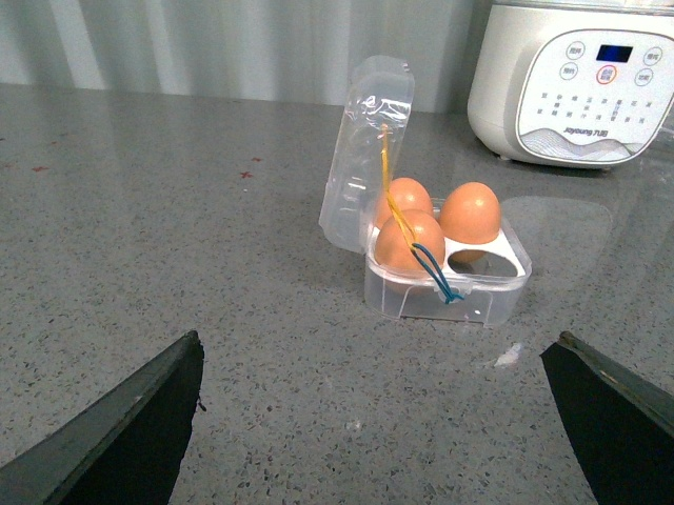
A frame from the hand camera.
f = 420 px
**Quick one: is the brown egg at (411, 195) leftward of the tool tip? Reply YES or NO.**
NO

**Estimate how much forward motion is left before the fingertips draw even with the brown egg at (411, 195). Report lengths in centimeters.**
18.0

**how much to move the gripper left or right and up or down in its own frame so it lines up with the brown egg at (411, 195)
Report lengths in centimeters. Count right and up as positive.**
4.0, -3.1

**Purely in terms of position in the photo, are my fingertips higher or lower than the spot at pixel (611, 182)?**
lower

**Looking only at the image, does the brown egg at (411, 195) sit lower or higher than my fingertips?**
higher

